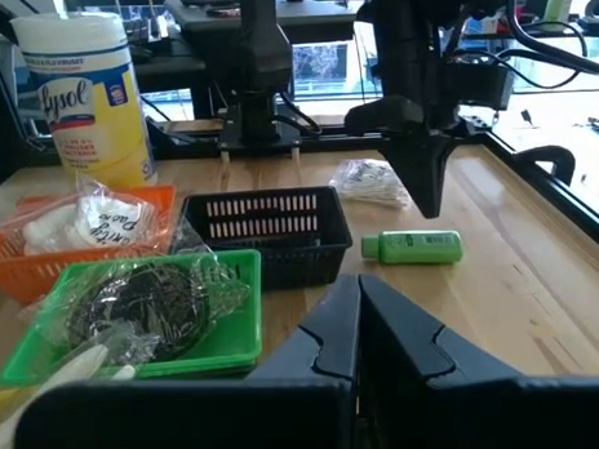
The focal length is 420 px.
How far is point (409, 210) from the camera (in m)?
0.509
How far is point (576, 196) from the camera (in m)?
0.503
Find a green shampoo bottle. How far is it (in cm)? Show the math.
Location: (396, 247)
Opposite edges: (362, 247), (462, 247)
Size in the image = 462 - 362 = 100 px
Actual size ≈ 9.9 cm
Depth = focal length × actual size / size in the image = 420 × 9.9 / 100 = 41.6 cm
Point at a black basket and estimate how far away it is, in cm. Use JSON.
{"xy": [284, 222], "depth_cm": 45.1}
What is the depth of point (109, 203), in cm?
39.8
